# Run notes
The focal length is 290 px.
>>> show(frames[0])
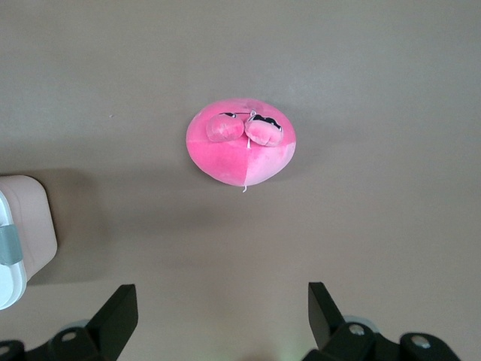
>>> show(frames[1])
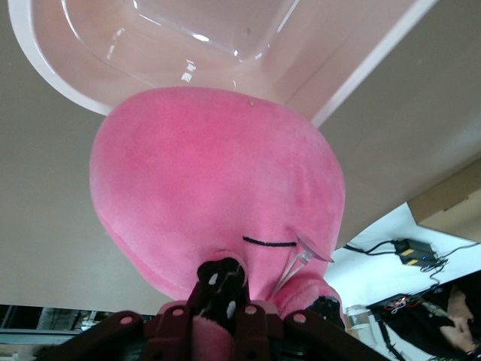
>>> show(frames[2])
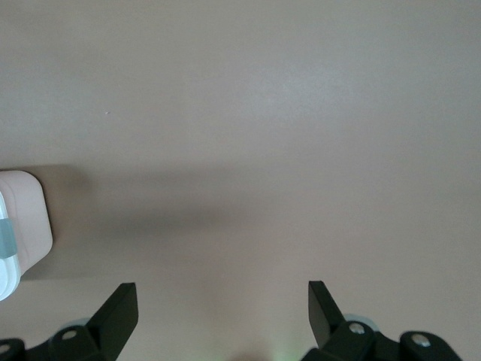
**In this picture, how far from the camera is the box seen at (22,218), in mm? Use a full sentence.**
Relative to the camera, the box seen at (22,218) sits at a depth of 525 millimetres.

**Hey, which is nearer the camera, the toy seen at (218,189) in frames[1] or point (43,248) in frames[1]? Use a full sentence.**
The nearer to the camera, of the toy seen at (218,189) in frames[1] and point (43,248) in frames[1], is the toy seen at (218,189) in frames[1].

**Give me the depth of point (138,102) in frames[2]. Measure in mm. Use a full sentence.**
Point (138,102) in frames[2] lies at roughly 573 millimetres from the camera.

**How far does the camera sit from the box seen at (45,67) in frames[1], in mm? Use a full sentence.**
Seen from the camera, the box seen at (45,67) in frames[1] lies at a depth of 192 millimetres.

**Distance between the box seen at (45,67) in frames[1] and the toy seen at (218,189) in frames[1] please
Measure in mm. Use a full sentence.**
Measured point to point, the box seen at (45,67) in frames[1] and the toy seen at (218,189) in frames[1] are 142 millimetres apart.

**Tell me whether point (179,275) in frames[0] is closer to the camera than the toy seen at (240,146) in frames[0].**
no

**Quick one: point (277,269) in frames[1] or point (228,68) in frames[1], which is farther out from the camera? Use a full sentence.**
Ranking point (228,68) in frames[1] and point (277,269) in frames[1] by depth, the farther comes out as point (228,68) in frames[1].

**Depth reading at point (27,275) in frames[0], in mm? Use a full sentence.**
Along the camera's viewing axis, point (27,275) in frames[0] is 517 millimetres out.

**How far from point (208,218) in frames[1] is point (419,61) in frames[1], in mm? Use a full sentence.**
The distance separating point (419,61) in frames[1] and point (208,218) in frames[1] is roughly 364 millimetres.

